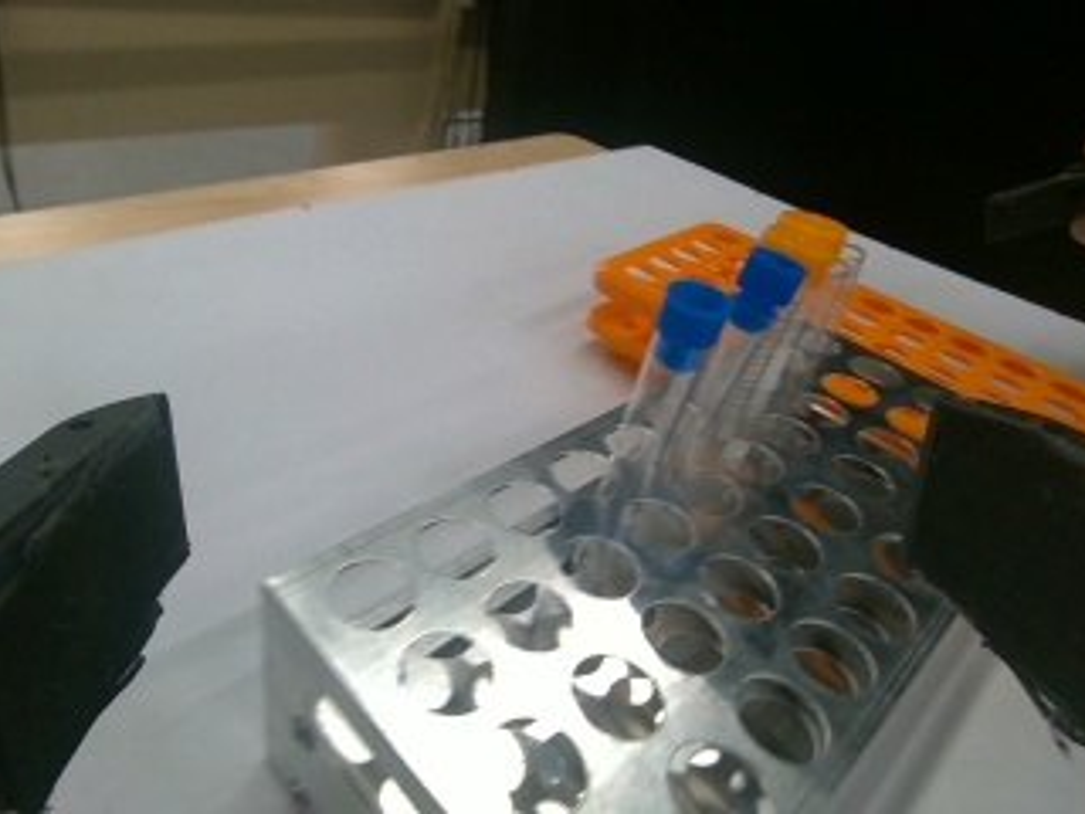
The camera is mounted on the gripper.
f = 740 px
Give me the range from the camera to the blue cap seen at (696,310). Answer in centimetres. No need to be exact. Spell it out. eighteen centimetres
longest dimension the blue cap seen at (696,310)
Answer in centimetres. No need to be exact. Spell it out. two centimetres
